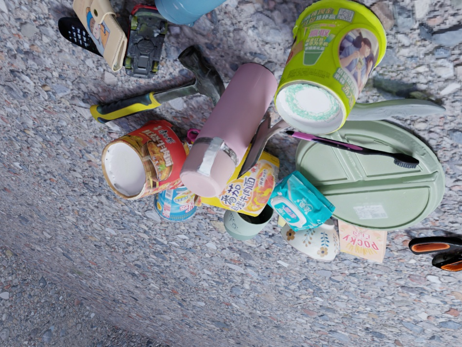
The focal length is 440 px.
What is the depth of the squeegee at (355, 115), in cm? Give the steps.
Edge pixels: (239, 170), (444, 107)
Physical span across the view ≈ 27.1 cm
Span in pixels = √((444 − 239)² + (170 − 107)²) = 214 px
Distance from the camera = focal length × physical span / span in pixels = 440 × 27.1 / 214 = 55.7 cm
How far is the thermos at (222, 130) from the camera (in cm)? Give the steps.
Edge pixels: (267, 69), (192, 192)
Physical span across the view ≈ 19.0 cm
Span in pixels = √((267 − 192)² + (192 − 69)²) = 144 px
Distance from the camera = focal length × physical span / span in pixels = 440 × 19.0 / 144 = 58.1 cm
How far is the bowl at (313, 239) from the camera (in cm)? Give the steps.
Edge pixels: (283, 237), (339, 237)
Physical span across the view ≈ 10.6 cm
Span in pixels = 339 − 283 = 56 px
Distance from the camera = focal length × physical span / span in pixels = 440 × 10.6 / 56 = 83.3 cm
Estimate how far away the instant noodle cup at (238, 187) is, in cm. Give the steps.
Edge pixels: (222, 208), (277, 158)
Physical span across the view ≈ 12.7 cm
Span in pixels = √((277 − 222)² + (208 − 158)²) = 74 px
Distance from the camera = focal length × physical span / span in pixels = 440 × 12.7 / 74 = 75.5 cm
